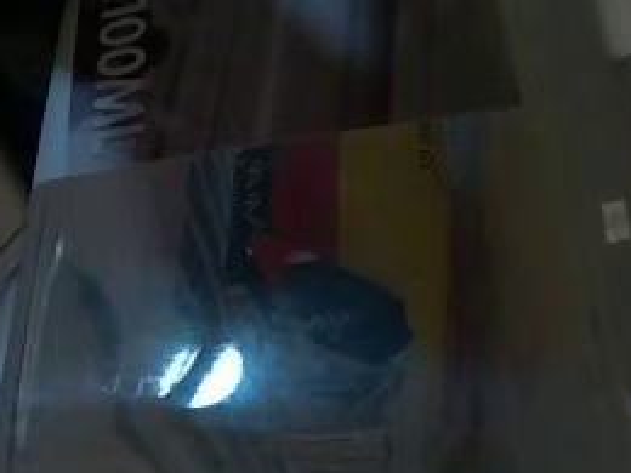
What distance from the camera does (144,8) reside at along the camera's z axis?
0.090 metres

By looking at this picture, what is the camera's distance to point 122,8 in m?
0.089

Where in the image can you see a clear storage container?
(428, 217)

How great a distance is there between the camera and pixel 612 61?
0.070 metres

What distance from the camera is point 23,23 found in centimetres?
8.4
